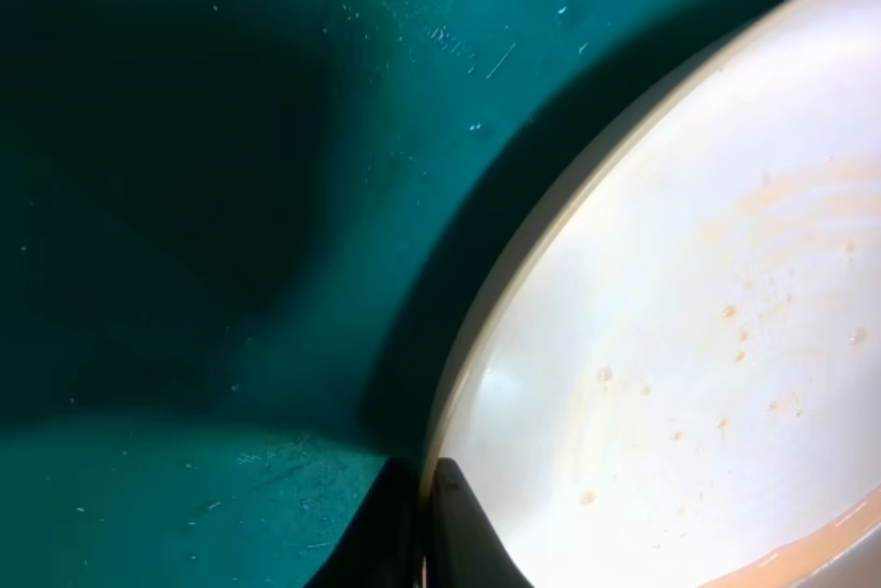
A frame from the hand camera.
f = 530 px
What's the spacing between the jaw tips and the white plate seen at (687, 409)?
[a] 3.2cm
[b] 6.2cm
b
